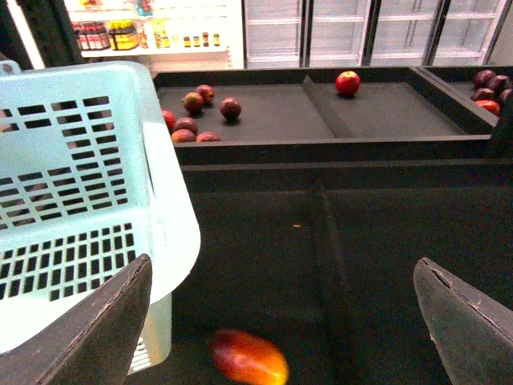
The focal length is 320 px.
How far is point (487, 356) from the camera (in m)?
0.072
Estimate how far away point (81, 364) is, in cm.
6.6
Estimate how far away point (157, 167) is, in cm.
21.8
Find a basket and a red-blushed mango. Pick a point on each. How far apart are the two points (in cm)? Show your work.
Basket: pixel (97, 201), depth ≈ 40.8 cm
Red-blushed mango: pixel (249, 358), depth ≈ 42.5 cm
Difference in the image plane ≈ 28.6 cm
Depth difference = 42.5 - 40.8 = 1.7 cm
Distance = sqrt(difference in the image plane^2 + depth difference^2) = sqrt(28.6^2 + 1.7^2) = 28.7 cm
